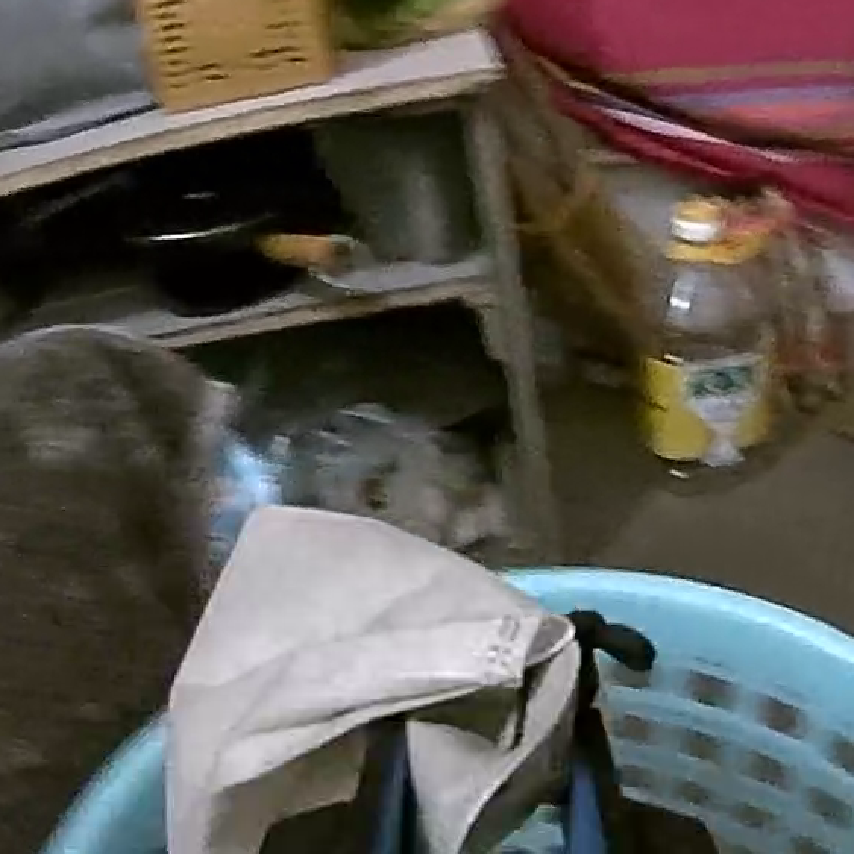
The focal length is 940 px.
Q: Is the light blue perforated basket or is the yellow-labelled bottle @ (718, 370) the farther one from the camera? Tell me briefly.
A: My answer is the yellow-labelled bottle.
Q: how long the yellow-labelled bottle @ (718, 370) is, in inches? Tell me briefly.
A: around 12.8 inches
